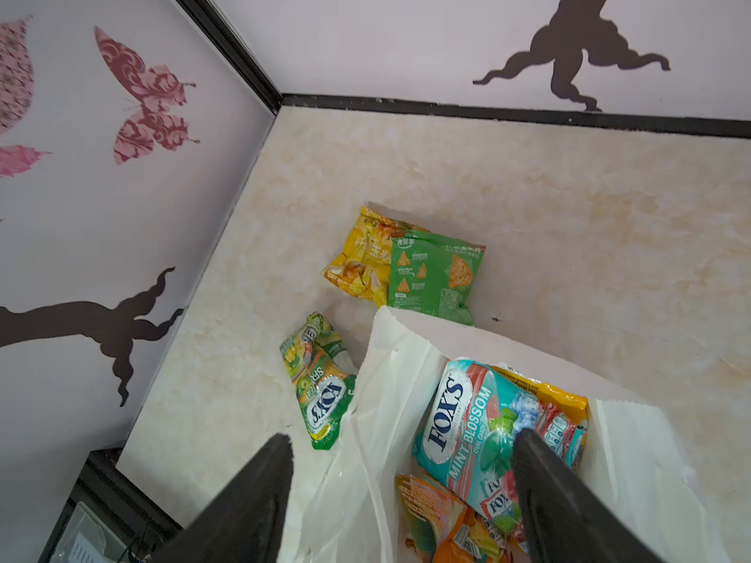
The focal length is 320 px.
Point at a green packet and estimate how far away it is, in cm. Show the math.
Location: (434, 261)
Endpoints: (391, 269), (472, 282)
Span in the image = √((472 - 391)² + (282 - 269)²) = 82 px
Physical span ≈ 11.0 cm
Distance = focal length × physical span / span in the image = 320 × 11.0 / 82 = 42.9 cm
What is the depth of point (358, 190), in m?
0.55
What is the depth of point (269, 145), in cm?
66.1
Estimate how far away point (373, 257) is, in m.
0.48
